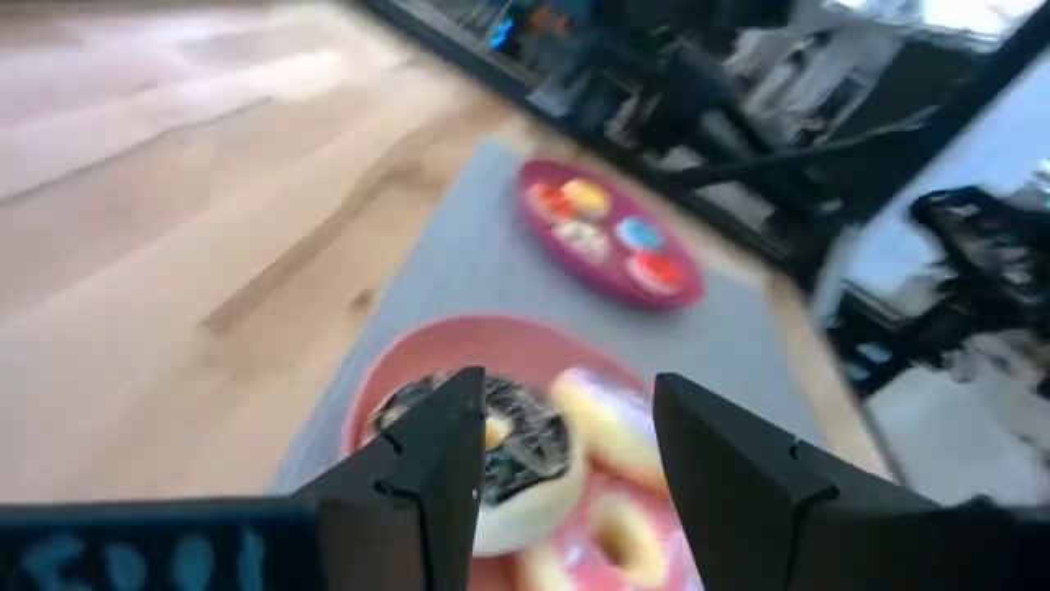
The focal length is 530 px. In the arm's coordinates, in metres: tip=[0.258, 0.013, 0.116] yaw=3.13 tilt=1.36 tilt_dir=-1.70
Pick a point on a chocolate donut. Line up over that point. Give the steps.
Chocolate donut: pixel (524, 455)
Spot straight below the gripper: below the image
Gap right in the image ~ 0.022 m
Gap up in the image ~ 0.040 m
Image right, in the arm's axes = (cos(yaw), sin(yaw)) = (cos(3.13), sin(3.13)) = (-1.000, 0.012)
Image up, in the arm's axes = (-sin(yaw), cos(yaw)) = (-0.012, -1.000)
Move = gap right * image right + gap up * image up = 0.022 * (-1.000, 0.012) + 0.040 * (-0.012, -1.000) = (-0.022, -0.040) m
New position = tip + move = (0.258, 0.013) + (-0.022, -0.040) = (0.236, -0.027) m
Distance to move = sqrt((-0.022)**2 + (-0.040)**2) = 0.046 m
Lined up before the move (within 0.02 m)? 0.046 >= 0.02, so no
